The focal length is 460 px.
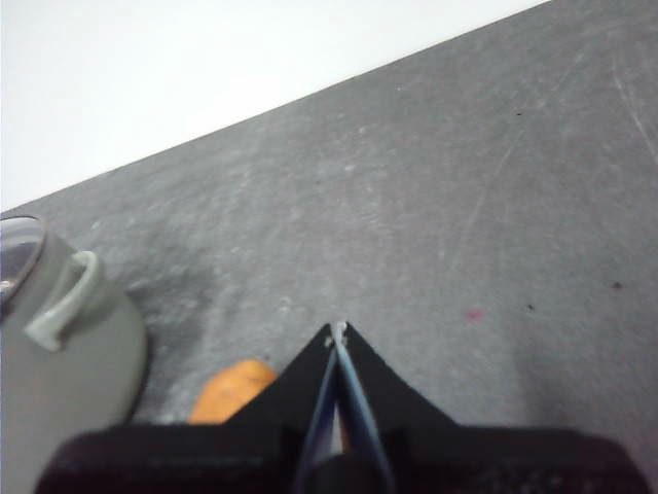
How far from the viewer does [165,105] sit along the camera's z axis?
0.791 m

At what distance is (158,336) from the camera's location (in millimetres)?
436

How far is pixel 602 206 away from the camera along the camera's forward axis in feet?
1.119

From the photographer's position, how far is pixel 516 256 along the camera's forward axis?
0.338 metres

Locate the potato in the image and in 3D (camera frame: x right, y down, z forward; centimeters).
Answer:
(231, 395), at (-6.1, 8.7, 26.9)

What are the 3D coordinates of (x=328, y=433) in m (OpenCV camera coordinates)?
(-0.002, 0.044, 0.110)

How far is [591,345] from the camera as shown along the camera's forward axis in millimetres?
269

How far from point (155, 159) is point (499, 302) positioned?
27.02 inches

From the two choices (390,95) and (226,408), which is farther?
(390,95)

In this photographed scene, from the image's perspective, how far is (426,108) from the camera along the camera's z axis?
0.563 meters

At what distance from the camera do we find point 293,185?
552mm

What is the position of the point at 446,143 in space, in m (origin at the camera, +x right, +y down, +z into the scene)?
(0.115, -0.107, 0.487)

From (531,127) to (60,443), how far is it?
0.464 meters

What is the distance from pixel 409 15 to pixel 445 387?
23.15 inches

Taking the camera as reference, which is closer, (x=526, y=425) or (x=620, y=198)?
(x=526, y=425)

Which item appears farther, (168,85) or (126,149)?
(126,149)

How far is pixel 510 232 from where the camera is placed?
0.358 metres

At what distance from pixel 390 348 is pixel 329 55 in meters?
0.551
